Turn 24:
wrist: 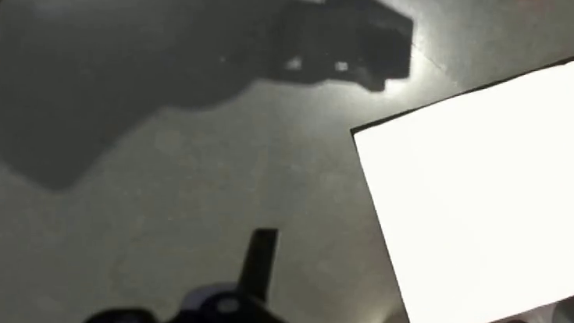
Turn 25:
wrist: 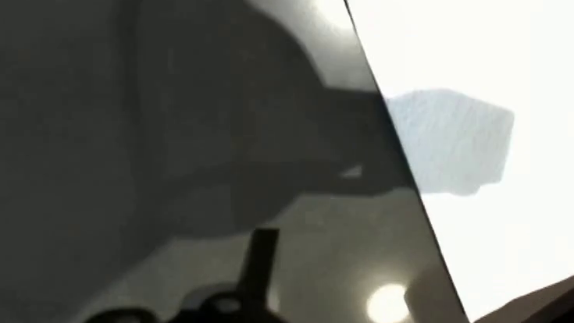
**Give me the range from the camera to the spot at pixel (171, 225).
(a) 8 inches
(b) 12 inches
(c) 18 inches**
(a) 8 inches

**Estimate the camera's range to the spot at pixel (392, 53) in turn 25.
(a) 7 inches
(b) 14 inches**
(a) 7 inches

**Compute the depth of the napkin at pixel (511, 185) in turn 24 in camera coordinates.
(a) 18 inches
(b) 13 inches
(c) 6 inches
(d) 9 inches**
(b) 13 inches

